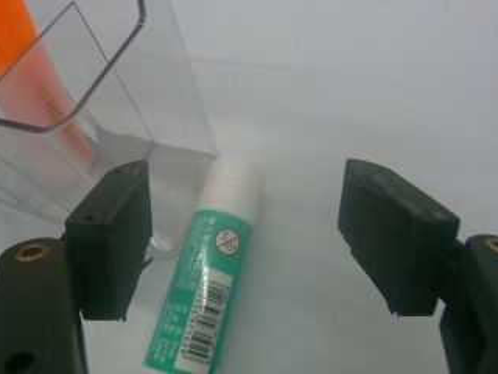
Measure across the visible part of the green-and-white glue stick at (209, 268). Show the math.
Physical size ~ 2.2 cm
Opposite edges: (180, 259), (237, 278)
Apparent size = sqrt((237 - 180)**2 + (278 - 259)**2) = 60 px
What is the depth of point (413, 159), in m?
0.152
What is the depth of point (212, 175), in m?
0.141
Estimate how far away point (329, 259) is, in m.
0.136
